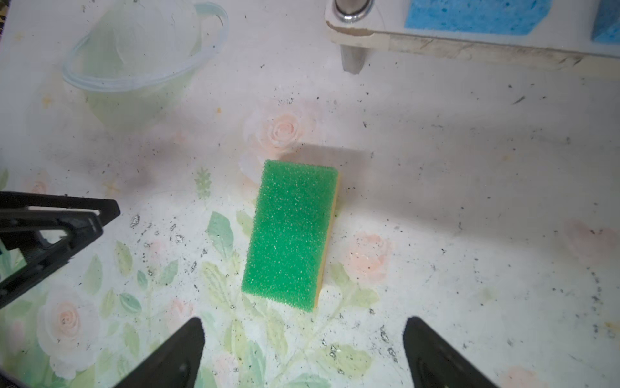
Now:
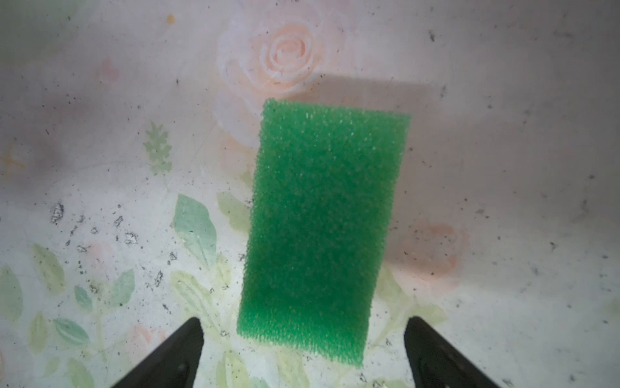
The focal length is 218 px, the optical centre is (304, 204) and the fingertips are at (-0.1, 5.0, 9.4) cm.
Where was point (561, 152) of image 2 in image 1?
[442, 192]
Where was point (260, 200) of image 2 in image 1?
[258, 212]
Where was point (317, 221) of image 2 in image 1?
[289, 225]
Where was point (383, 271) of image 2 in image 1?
[337, 265]
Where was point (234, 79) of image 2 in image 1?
[252, 144]
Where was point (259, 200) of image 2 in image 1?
[258, 212]
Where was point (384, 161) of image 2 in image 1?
[324, 193]
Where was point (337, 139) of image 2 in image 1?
[301, 181]
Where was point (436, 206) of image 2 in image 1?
[370, 223]
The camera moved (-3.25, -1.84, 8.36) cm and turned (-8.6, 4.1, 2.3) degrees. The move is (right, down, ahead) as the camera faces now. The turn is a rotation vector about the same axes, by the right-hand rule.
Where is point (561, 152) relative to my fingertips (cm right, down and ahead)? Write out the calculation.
In image 1: (442, 192)
Lens distortion: small
Corrected for the turn = (442, 192) rotated by (8.6, -4.1, -2.3) degrees = (422, 155)
Disparity in x = 422 - 561 = -139 px
Pixels from centre = 422 - 304 = 118 px
Depth = (focal length * move right - pixels from centre * move ahead) / disparity = (218 * (-3.25) - 118 * 8.36) / (-139) = (-708.5 - 986.48) / (-139) = -1694.98 / (-139) = 12.2 cm
Right of the camera = (x - centre x) * depth / focal length = (561 - 304) * 12.2 / 218 = 14.4 cm
Down from the camera = (y - centre y) * depth / focal length = (152 - 204) * 12.2 / 218 = -2.9 cm
From the fingertips = (right, down, depth) - fingertips = (14.4, -2.9, 12.2) - (-0.1, 5.0, 9.4) = (14.5, -7.9, 2.8) cm
Would closing now pinch that exact spot? no
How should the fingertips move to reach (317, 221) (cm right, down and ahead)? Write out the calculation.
In image 1: (289, 225)
Lens distortion: small
Corrected for the turn = (289, 225) rotated by (8.6, -4.1, -2.3) degrees = (273, 193)
Disparity in x = 273 - 317 = -44 px
Pixels from centre = 273 - 304 = -31 px
Depth = (focal length * move right - pixels from centre * move ahead) / disparity = (218 * (-3.25) - (-31) * 8.36) / (-44) = (-708.5 - (-259.16)) / (-44) = -449.34 / (-44) = 10.2 cm
Right of the camera = (x - centre x) * depth / focal length = (317 - 304) * 10.2 / 218 = 0.6 cm
Down from the camera = (y - centre y) * depth / focal length = (221 - 204) * 10.2 / 218 = 0.8 cm
From the fingertips = (right, down, depth) - fingertips = (0.6, 0.8, 10.2) - (-0.1, 5.0, 9.4) = (0.7, -4.2, 0.8) cm
Would closing now pinch that exact spot? no
